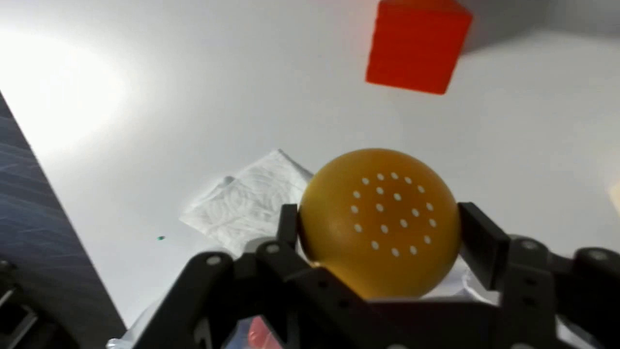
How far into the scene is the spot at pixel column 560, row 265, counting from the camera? roughly 11.6 cm
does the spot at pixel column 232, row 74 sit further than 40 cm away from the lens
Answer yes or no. no
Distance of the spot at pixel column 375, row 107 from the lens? roughly 23.0 cm
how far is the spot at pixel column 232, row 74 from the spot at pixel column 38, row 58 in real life roughly 14.7 cm
